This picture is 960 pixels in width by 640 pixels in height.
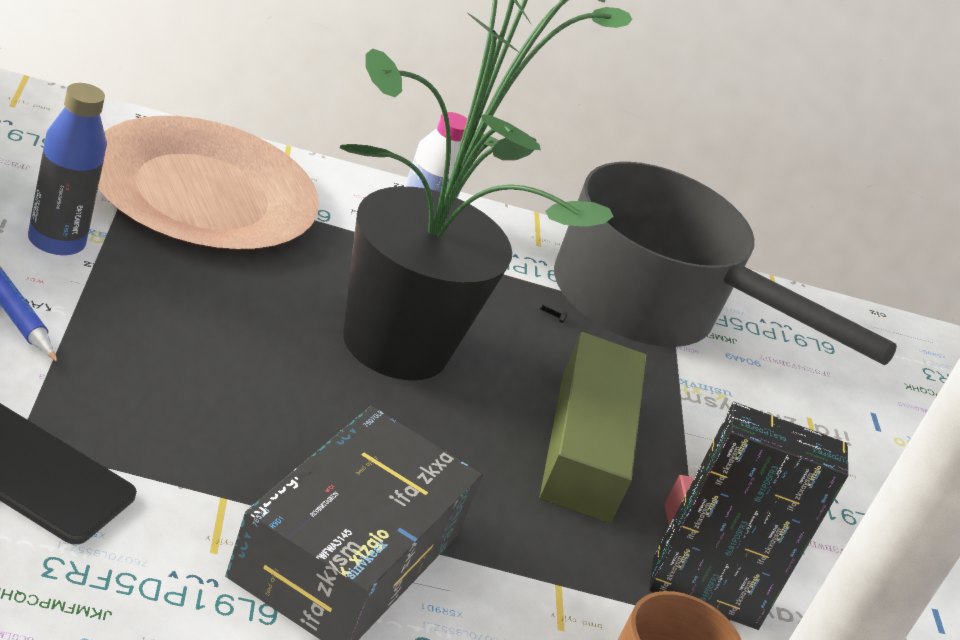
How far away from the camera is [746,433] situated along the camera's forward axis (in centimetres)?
117.7

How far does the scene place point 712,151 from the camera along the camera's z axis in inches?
75.18

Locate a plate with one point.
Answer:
(206, 182)

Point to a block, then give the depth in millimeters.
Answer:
[595, 428], 1323 millimeters

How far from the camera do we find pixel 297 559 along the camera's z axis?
110.0 cm

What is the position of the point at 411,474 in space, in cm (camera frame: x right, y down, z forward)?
(-4.9, 11.1, 118.6)

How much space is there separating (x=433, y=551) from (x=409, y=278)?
226mm

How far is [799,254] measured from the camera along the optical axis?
199.2 cm

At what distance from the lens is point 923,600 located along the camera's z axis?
92.1 centimetres

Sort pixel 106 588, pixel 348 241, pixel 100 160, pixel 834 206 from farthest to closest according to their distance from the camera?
pixel 834 206 → pixel 348 241 → pixel 100 160 → pixel 106 588

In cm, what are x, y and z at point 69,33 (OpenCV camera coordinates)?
(-45.1, -31.5, 182.1)

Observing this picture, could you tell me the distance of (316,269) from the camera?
4.821 ft

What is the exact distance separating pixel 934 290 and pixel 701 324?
591 mm

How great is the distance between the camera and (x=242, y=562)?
1.126m

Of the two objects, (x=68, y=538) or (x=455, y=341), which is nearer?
(x=68, y=538)

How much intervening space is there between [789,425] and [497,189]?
0.291m

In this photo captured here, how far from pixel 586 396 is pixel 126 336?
37.3cm

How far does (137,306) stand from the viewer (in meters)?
1.349

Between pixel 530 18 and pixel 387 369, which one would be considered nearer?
pixel 387 369
